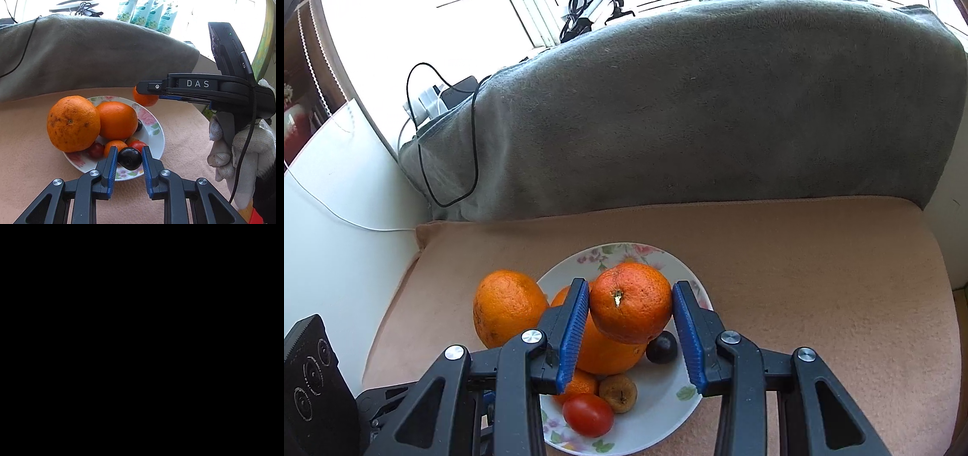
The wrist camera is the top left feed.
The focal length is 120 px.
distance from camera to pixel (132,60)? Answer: 0.291 metres.
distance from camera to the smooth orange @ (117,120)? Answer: 0.175 metres.
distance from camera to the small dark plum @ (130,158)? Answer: 0.108 metres.
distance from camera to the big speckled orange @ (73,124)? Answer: 0.121 metres.
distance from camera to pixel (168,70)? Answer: 0.365 metres.
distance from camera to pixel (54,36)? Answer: 0.159 metres.
